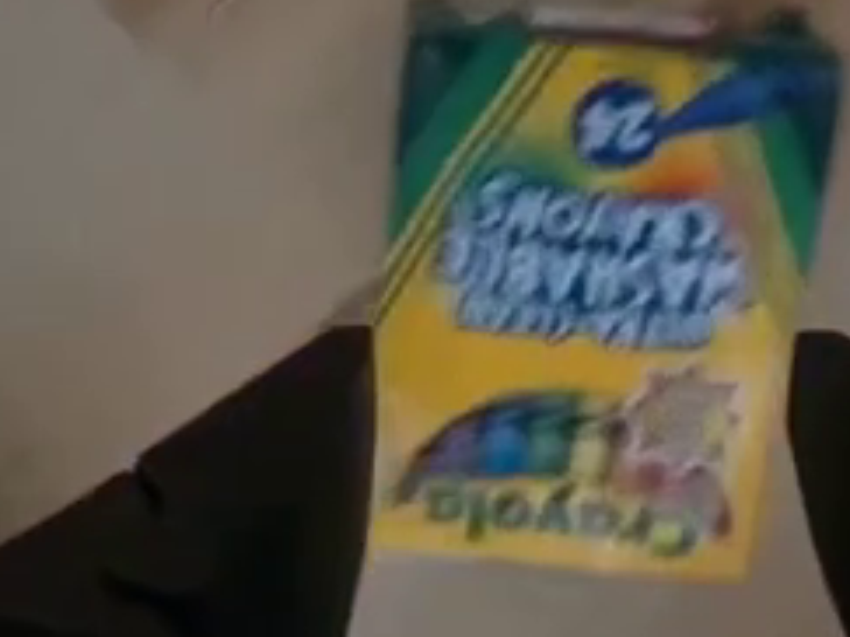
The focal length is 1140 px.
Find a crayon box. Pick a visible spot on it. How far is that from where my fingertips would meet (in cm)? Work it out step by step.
Where the fingertips would meet: pixel (598, 387), depth ≈ 11.0 cm
Crayon box: pixel (599, 292), depth ≈ 19.5 cm
Ahead = object depth − fingertip depth = 19.5 − 11.0 = 8.5 cm
Right of the fingertips ≈ 0.8 cm
Down from the fingertips ≈ -0.1 cm
Total distance = √(ahead² + right² + down²) = √(8.5² + 0.8² + (-0.1)²) = 8.5 cm
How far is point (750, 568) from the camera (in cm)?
24.2
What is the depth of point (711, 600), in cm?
24.4
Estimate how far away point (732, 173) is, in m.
0.188
